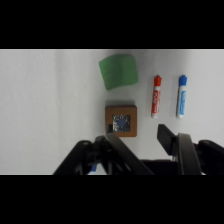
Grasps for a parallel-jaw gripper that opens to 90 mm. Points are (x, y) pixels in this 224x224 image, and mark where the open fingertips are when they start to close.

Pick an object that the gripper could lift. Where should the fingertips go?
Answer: [[174, 97], [187, 97]]

